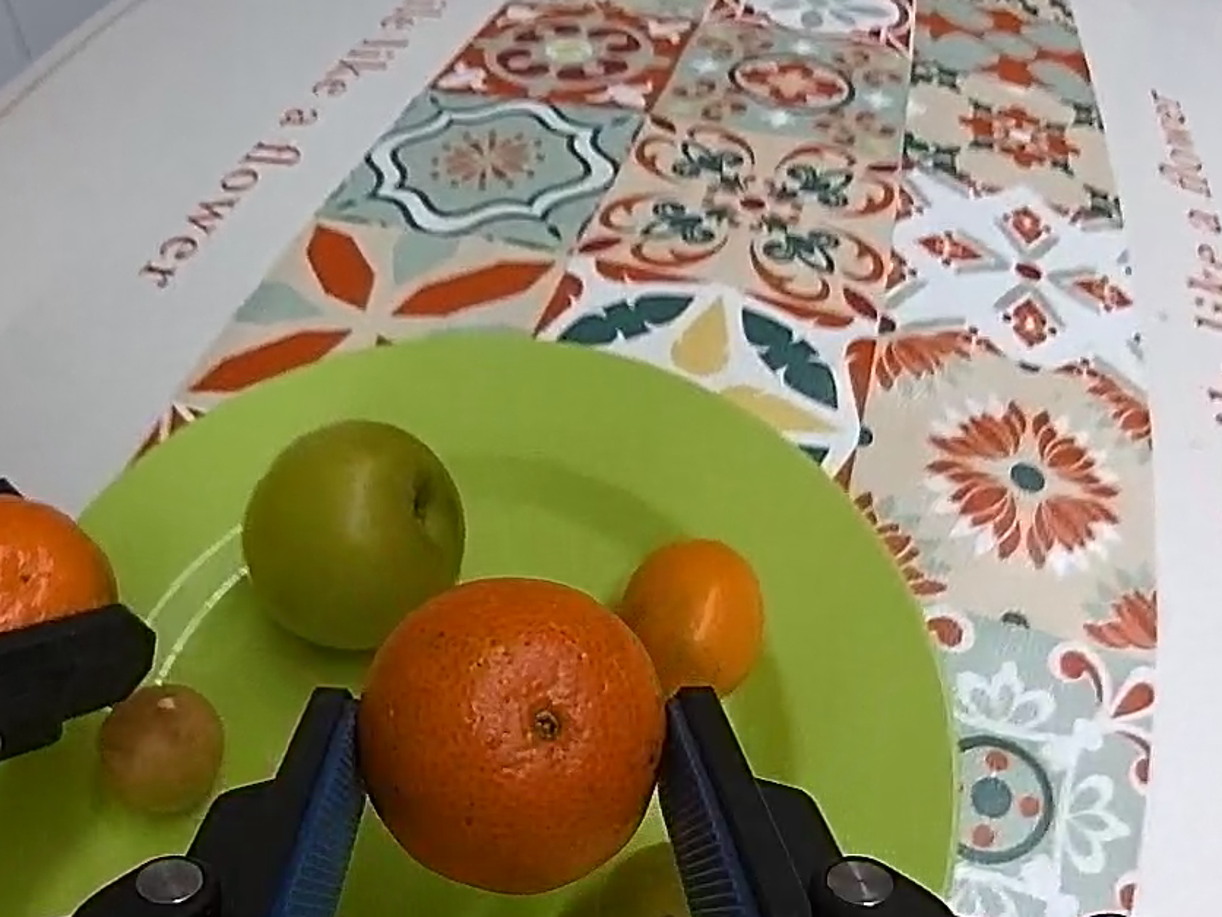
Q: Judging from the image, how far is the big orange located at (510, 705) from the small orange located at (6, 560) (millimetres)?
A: 93
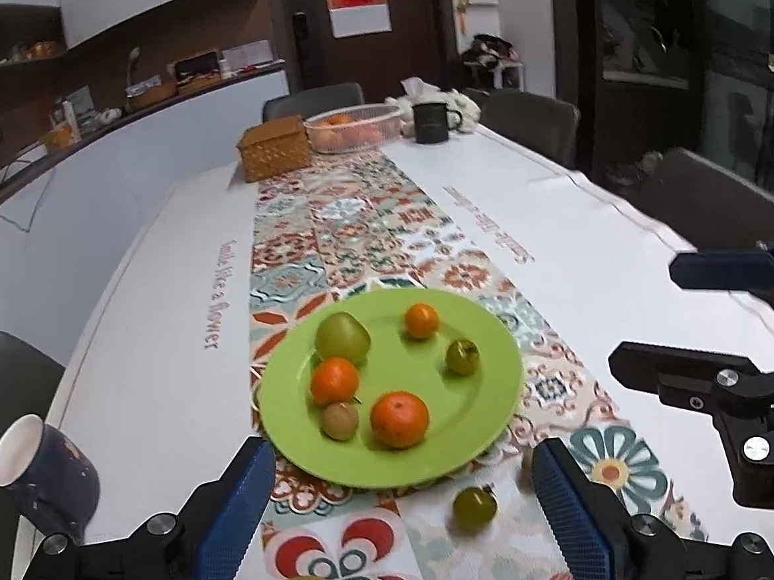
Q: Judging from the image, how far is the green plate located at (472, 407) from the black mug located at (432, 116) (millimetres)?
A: 779
